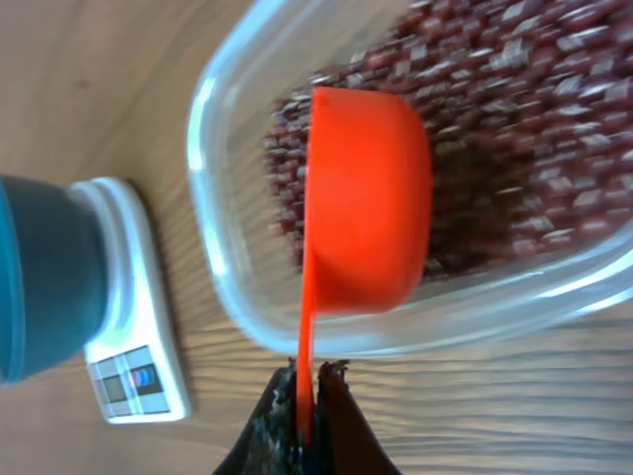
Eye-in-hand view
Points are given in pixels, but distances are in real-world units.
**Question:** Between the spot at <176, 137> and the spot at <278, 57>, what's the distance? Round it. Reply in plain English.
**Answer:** The spot at <278, 57> lies at a distance from the spot at <176, 137> of about 0.20m.

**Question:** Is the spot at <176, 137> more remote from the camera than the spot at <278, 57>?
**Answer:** Yep

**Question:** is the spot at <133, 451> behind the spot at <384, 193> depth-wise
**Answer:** Yep

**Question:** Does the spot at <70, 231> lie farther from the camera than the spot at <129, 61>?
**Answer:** Nope

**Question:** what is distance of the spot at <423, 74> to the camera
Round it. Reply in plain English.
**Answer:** The camera depth at the spot at <423, 74> is 0.15m.

